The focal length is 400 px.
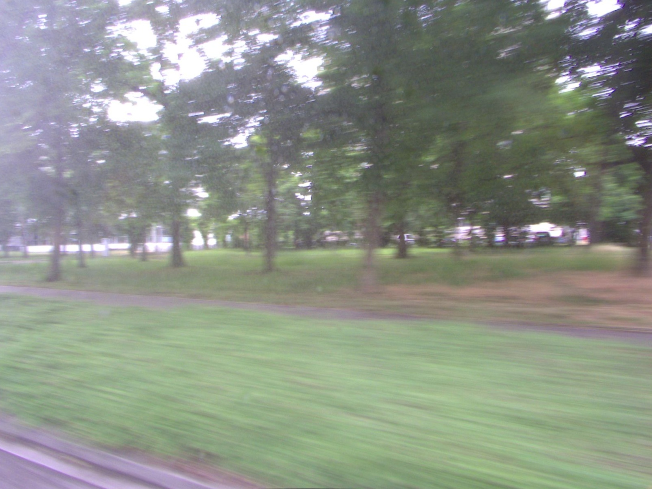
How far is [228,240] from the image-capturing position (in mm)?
49112

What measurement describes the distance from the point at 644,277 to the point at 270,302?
843 cm

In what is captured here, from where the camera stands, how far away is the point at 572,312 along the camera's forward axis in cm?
699

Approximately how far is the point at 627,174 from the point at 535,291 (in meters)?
17.0

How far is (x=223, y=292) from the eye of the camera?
33.9 ft

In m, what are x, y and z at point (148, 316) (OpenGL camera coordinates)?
(-2.41, -0.94, -5.32)

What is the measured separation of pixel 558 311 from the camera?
7082 millimetres

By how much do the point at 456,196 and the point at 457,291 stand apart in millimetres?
6263

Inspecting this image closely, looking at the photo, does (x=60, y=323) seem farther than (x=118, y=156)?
No

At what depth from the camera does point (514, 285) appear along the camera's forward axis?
30.7 feet

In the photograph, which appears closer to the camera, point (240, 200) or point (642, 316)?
point (642, 316)

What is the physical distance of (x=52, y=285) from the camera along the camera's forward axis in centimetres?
1220

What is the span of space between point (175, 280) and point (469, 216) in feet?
60.5

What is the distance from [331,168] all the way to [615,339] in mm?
9345

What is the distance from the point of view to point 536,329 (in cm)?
606

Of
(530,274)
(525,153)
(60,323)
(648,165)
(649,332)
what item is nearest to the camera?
(60,323)

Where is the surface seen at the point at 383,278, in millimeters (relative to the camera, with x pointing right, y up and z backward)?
(1548, -891, -10925)

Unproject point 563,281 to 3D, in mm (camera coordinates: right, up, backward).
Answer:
(5560, -842, -9659)

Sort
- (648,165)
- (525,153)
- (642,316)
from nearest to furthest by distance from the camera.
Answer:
(642,316)
(648,165)
(525,153)

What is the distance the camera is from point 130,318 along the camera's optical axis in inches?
189

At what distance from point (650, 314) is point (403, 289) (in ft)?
14.2

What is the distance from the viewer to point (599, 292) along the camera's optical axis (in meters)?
8.03

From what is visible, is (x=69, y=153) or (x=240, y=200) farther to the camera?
(x=69, y=153)
